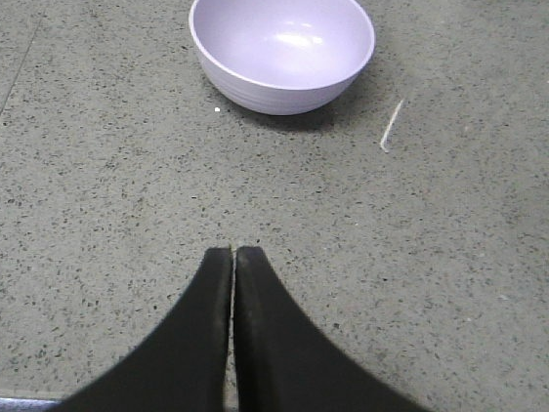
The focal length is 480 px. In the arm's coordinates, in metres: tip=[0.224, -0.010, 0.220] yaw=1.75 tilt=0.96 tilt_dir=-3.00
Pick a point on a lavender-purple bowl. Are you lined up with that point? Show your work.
Lavender-purple bowl: pixel (282, 39)
Going straight down, the gripper lands at: (208, 390)
Error right in the image ≈ 0.052 m
Error up in the image ≈ 0.269 m
Image right, in the arm's axes = (cos(yaw), sin(yaw)) = (cos(1.75), sin(1.75)) = (-0.178, 0.984)
Image up, in the arm's axes = (-sin(yaw), cos(yaw)) = (-0.984, -0.178)
Move = error right * image right + error up * image up = 0.052 * (-0.178, 0.984) + 0.269 * (-0.984, -0.178) = (-0.274, 0.003) m
Target = tip + move = (0.224, -0.010) + (-0.274, 0.003) = (-0.050, -0.007) m
Distance to move = sqrt((-0.274)^2 + 0.003^2) = 0.274 m
Lined up (within 0.02 m)? 0.274 >= 0.02, so no
